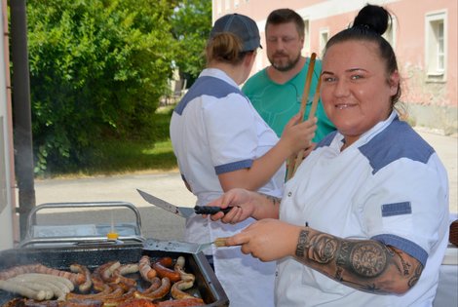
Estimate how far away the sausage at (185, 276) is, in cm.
268.9
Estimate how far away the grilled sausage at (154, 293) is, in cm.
250.6
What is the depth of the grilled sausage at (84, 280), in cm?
267.2
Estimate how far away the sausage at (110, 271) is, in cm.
271.9
